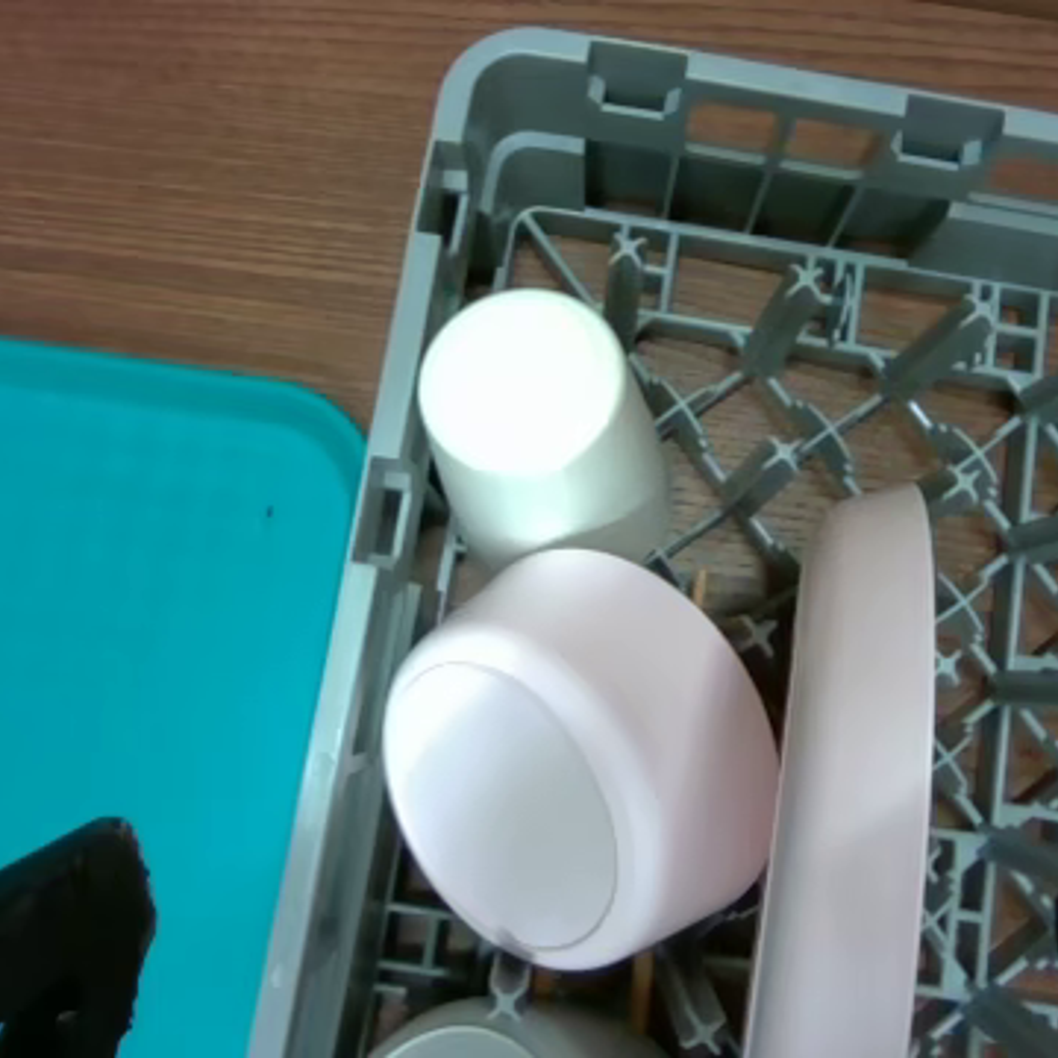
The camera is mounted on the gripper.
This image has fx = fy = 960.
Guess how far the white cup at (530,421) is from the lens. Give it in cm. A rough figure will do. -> 26 cm
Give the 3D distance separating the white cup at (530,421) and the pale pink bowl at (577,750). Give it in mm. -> 88 mm
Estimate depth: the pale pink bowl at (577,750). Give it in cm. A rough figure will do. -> 24 cm
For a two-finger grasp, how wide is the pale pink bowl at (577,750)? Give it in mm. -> 108 mm
